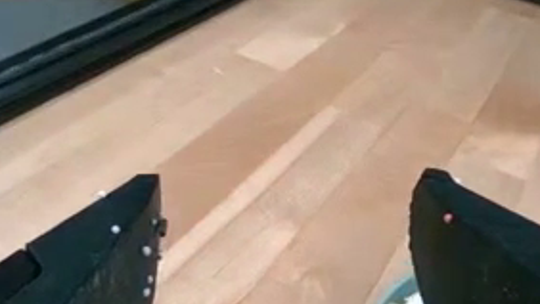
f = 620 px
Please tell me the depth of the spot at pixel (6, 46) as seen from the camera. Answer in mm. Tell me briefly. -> Along the camera's viewing axis, the spot at pixel (6, 46) is 2156 mm out.
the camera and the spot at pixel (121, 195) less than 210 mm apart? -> yes
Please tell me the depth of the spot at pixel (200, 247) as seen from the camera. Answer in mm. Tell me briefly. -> The spot at pixel (200, 247) appears at a camera distance of 313 mm.
